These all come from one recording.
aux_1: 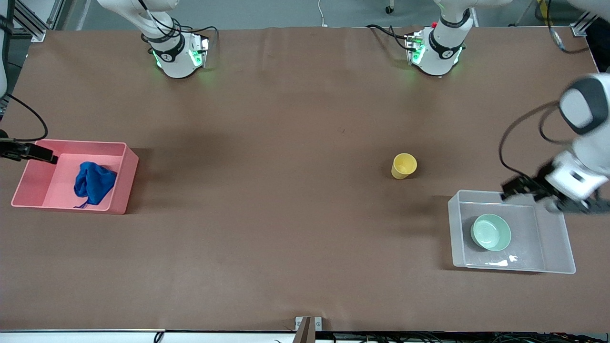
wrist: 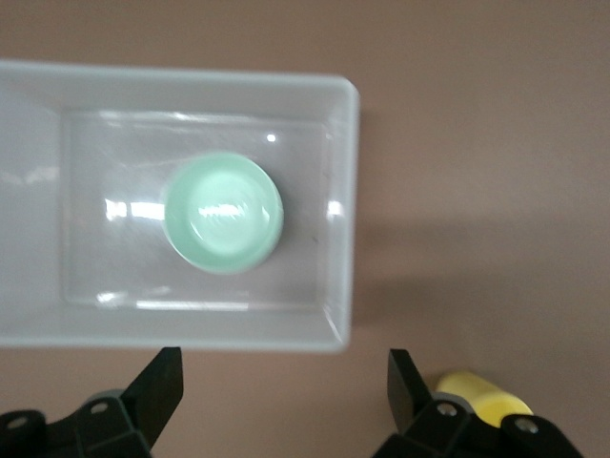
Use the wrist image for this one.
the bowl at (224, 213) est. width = 12.6cm
